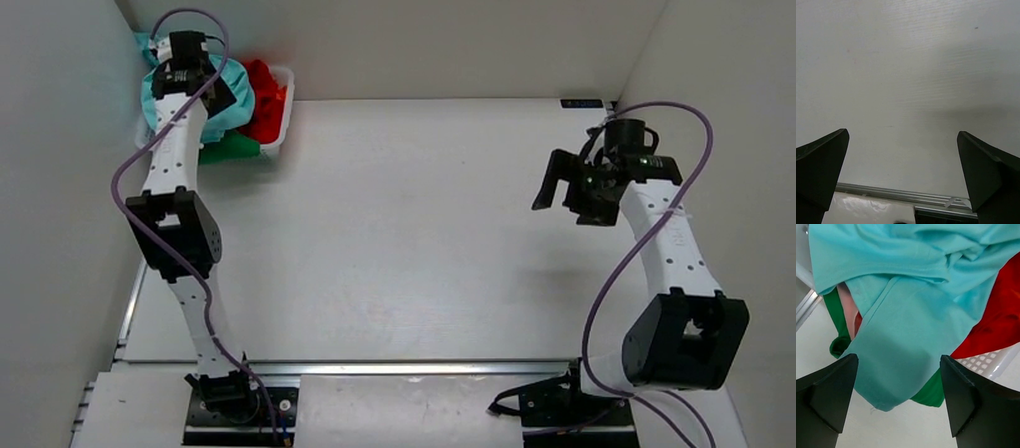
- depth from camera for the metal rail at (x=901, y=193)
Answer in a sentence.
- The metal rail at (x=901, y=193) is at a depth of 16.0 inches.
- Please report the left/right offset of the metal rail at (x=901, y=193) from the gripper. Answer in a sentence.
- The left/right gap between the gripper fingers and the metal rail at (x=901, y=193) measures 0.5 inches to the left.
